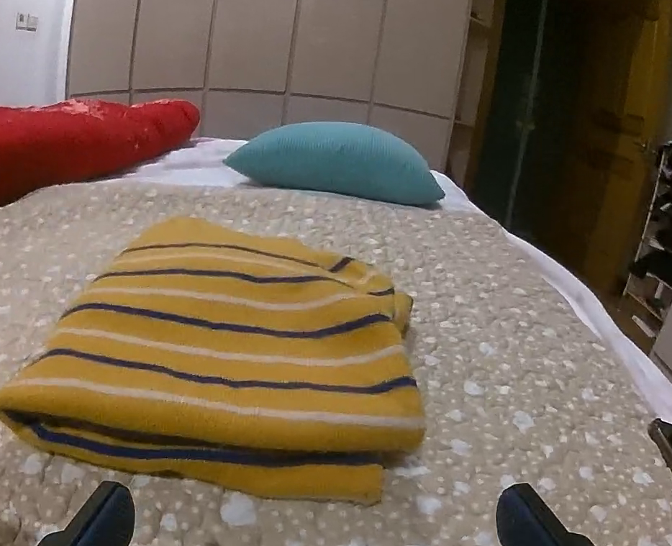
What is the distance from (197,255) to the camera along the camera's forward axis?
12.21 inches

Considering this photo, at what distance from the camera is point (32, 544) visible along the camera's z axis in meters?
0.143

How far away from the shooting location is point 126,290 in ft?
0.881

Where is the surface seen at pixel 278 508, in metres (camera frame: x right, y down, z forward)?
(-0.029, 0.118, 0.200)

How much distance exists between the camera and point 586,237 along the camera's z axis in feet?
9.699

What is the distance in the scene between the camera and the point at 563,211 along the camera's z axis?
3299 mm

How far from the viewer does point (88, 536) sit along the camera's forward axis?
0.073m

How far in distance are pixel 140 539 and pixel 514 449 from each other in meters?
0.238

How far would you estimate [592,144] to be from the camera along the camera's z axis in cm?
296.1

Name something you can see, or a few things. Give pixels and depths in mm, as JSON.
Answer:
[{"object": "quilt", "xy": [504, 366], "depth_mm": 364}]

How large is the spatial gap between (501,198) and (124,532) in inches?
150.08

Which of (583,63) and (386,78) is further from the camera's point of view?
(583,63)

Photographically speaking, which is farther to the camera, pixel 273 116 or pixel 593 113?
pixel 593 113

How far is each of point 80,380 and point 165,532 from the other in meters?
0.088

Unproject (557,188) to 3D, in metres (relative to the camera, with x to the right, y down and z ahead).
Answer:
(1.889, -0.798, 3.446)

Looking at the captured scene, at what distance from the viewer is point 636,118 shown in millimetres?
2436

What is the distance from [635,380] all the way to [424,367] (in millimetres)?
250

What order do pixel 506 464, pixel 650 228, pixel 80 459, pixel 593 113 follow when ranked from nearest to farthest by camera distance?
1. pixel 80 459
2. pixel 506 464
3. pixel 650 228
4. pixel 593 113
